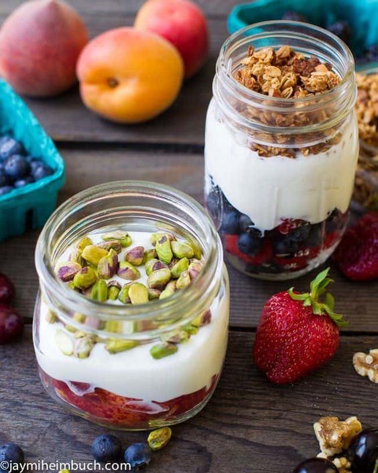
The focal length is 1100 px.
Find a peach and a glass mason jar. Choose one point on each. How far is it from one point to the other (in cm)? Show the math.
Peach: pixel (129, 75), depth: about 67.3 cm
Glass mason jar: pixel (279, 158), depth: about 54.1 cm
Difference in the image plane: about 10.1 cm
Depth difference = 67.3 - 54.1 = 13.2 cm
Distance = sqrt(difference in the image plane^2 + depth difference^2) = sqrt(10.1^2 + 13.2^2) = 16.6 cm
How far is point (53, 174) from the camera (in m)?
0.617
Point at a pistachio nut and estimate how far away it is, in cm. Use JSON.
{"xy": [119, 345], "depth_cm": 49.4}
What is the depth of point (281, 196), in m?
0.553
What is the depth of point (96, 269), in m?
0.525
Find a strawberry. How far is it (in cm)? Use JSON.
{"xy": [297, 332], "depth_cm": 53.3}
